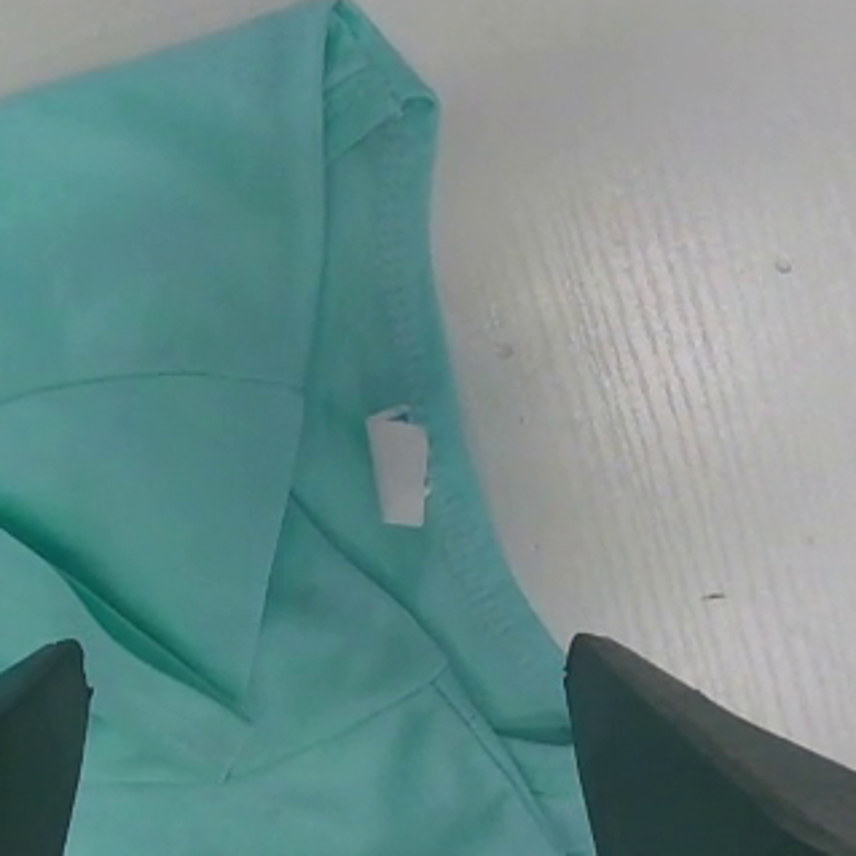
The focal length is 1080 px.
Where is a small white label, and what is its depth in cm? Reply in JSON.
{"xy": [398, 441], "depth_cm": 28.1}
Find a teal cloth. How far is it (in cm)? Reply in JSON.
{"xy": [12, 377], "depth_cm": 29.1}
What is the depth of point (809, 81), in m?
0.255
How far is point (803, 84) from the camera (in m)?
0.256
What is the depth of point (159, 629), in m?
0.292
